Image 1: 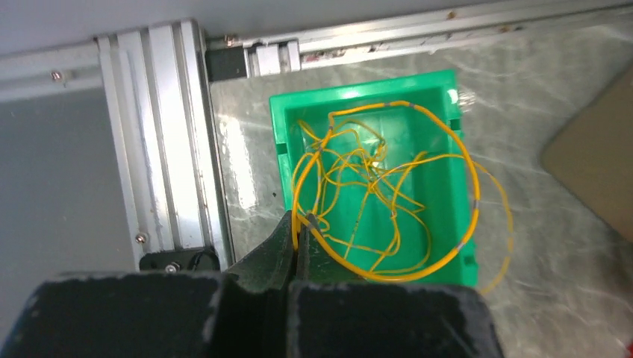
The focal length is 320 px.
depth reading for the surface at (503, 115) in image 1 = 0.28 metres
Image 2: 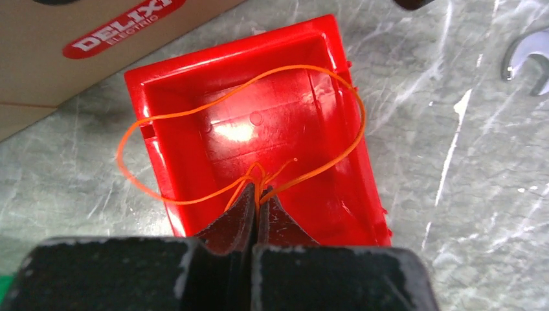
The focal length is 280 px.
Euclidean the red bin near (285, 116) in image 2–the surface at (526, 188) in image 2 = 0.22 metres
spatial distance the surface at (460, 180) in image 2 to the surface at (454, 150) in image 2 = 0.03 metres
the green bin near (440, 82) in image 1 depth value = 0.20 metres
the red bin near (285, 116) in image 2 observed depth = 0.23 metres
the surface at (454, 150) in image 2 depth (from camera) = 0.23 metres
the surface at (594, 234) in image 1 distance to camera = 0.28 metres
